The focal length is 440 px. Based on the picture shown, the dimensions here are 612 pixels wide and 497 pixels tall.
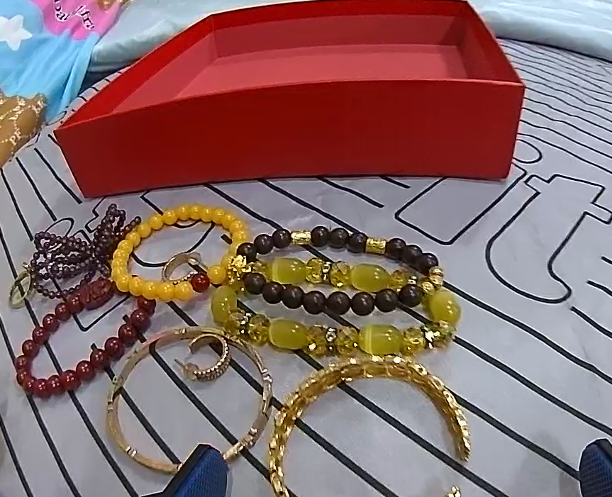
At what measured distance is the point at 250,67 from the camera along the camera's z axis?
366 millimetres

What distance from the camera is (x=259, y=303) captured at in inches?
6.44

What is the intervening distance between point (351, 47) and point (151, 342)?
0.32 metres

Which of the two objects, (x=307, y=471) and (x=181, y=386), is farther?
(x=181, y=386)

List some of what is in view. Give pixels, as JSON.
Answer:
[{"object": "dark brown bead bracelet", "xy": [331, 269]}, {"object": "small patterned hoop earring", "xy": [208, 361]}]

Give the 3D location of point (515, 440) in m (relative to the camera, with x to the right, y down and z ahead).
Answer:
(0.059, 0.055, 0.108)

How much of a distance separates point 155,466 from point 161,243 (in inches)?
4.25

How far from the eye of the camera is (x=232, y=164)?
0.707ft

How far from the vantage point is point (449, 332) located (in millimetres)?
135

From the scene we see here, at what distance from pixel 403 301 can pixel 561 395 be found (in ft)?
0.20

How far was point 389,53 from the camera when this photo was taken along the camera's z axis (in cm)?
35.3

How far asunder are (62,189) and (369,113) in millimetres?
213

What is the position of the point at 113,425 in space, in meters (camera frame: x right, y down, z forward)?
(-0.069, 0.056, 0.132)

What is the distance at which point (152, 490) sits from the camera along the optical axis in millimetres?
116

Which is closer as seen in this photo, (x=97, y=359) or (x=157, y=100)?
(x=97, y=359)

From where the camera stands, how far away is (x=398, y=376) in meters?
0.13

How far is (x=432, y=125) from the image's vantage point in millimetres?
182

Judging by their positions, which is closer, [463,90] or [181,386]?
[181,386]
